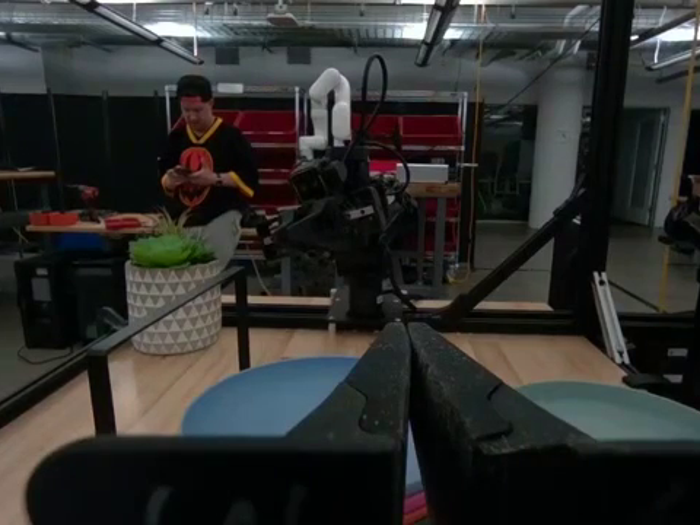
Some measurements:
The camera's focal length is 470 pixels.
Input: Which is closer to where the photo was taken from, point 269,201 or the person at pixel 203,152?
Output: the person at pixel 203,152
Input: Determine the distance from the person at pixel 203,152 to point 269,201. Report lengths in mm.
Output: approximately 811 mm
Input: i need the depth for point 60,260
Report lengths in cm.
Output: approximately 286 cm
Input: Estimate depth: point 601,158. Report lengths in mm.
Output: approximately 706 mm
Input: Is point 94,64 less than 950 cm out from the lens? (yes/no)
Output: yes
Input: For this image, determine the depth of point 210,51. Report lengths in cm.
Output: approximately 469 cm
